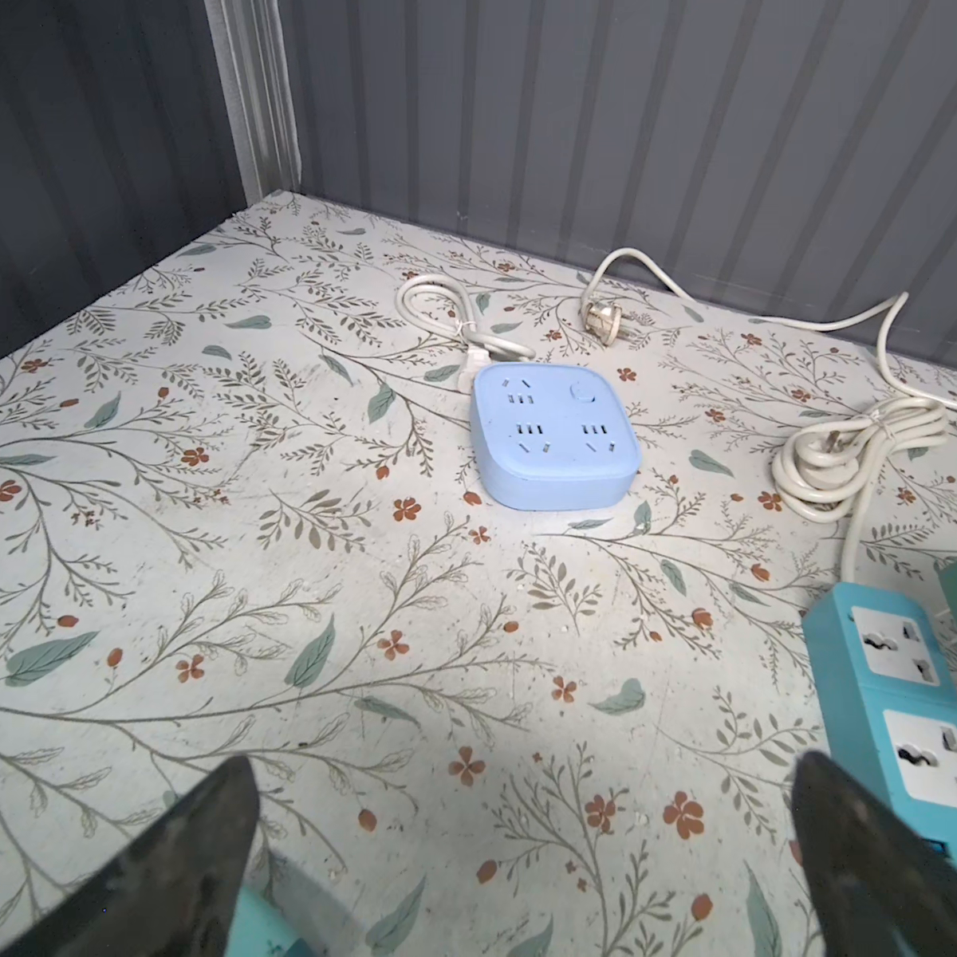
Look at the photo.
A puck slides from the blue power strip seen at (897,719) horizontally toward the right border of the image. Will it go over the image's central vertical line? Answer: no
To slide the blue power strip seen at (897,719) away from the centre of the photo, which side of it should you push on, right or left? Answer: left
